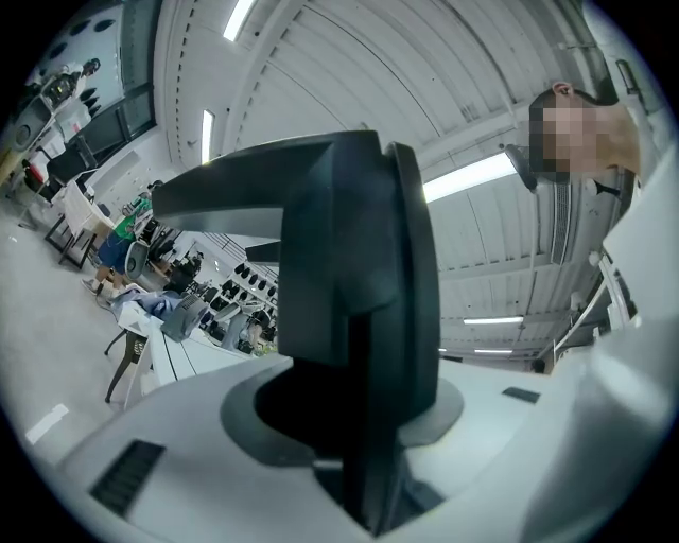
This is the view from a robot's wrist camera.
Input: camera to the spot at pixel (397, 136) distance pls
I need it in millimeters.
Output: 1171
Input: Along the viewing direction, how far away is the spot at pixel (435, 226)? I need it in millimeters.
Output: 1834
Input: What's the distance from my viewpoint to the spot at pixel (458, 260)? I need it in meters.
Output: 2.079
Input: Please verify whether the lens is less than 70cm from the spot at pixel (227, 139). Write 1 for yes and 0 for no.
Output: 0
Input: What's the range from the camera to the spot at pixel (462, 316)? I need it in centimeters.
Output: 324.6
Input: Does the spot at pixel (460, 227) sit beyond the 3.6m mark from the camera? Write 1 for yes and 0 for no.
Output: 0
